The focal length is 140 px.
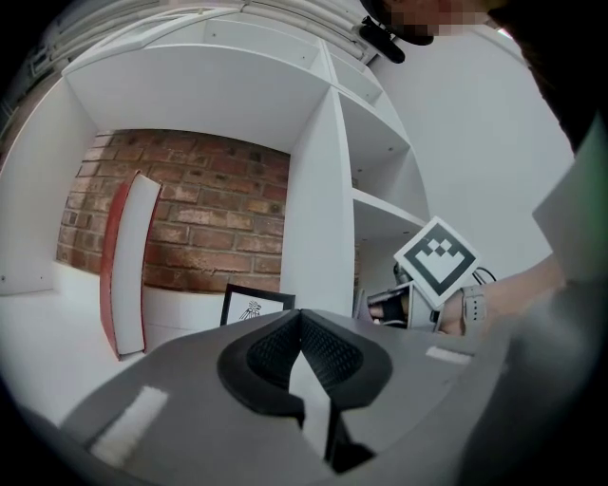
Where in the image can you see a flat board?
[128, 261]

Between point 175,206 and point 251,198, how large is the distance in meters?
0.221

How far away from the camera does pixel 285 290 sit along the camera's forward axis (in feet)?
0.970

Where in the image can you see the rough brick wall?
(210, 200)

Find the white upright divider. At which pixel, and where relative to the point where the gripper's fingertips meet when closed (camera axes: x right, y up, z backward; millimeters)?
[318,210], offset (14, 98, -93)

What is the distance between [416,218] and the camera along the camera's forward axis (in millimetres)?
235

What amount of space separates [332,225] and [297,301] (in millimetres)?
144

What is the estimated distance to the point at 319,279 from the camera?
0.589ft

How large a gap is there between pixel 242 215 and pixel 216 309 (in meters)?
0.259

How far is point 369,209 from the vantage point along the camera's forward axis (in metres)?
0.187

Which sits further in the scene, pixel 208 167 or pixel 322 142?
pixel 208 167

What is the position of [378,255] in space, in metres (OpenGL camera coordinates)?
(0.222, -0.043, -0.394)

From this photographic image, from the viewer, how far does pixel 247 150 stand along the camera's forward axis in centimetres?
42.1

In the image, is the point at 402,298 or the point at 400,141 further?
the point at 400,141

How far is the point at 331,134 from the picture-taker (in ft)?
0.620

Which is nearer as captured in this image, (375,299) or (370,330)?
(370,330)

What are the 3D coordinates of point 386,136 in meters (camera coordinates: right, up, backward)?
(0.215, 0.274, -0.293)

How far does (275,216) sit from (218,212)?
6.55 inches

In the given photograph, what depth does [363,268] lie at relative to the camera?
0.443 m

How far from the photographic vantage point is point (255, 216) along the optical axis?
1.352 ft
